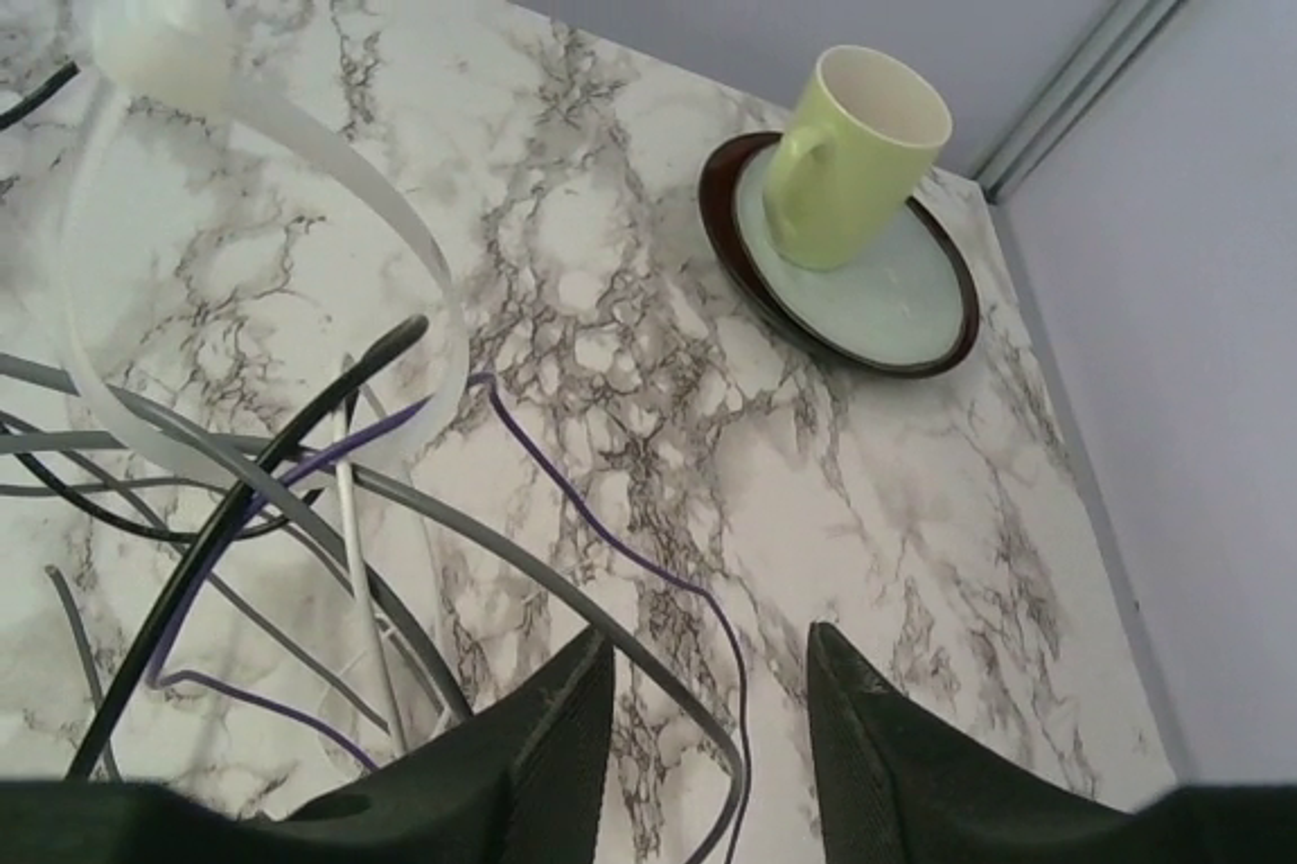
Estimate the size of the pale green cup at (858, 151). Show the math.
Physical span ≈ 12.3 cm
Edges: (806, 266), (900, 61)
Span in the image = √((900 - 806)² + (266 - 61)²) = 226 px
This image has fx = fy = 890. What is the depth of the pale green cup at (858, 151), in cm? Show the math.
Depth = focal length × physical span / span in the image = 890 × 12.3 / 226 = 48.4 cm
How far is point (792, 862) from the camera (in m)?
0.374
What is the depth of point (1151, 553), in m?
0.588
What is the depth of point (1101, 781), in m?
0.473
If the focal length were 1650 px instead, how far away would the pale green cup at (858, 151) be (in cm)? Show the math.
Depth = focal length × physical span / span in the image = 1650 × 12.3 / 226 = 89.8 cm
